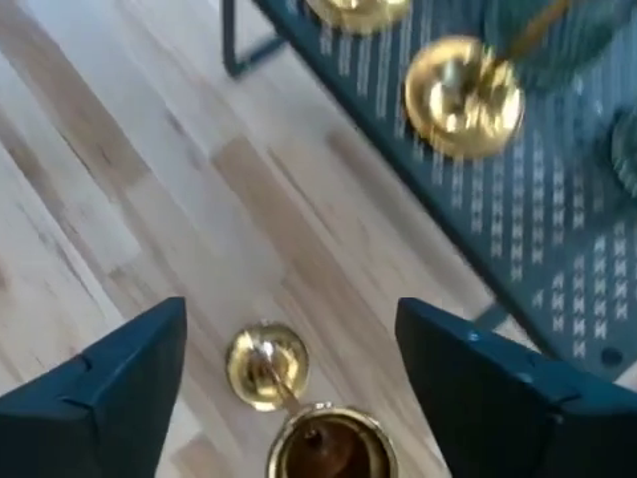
### Horizontally speaking, is the tall brass candle stick holder @ [465, 98] right of the tool tip? (yes/no)
Yes

### Looking through the wrist camera, do I go up or down to face the tall brass candle stick holder @ [465, 98] head-on? Tell me briefly.
Should be up.

### Is the tall brass candle stick holder @ [465, 98] still farther away than 9.7 inches along the line the tool tip is pointing? (yes/no)
No

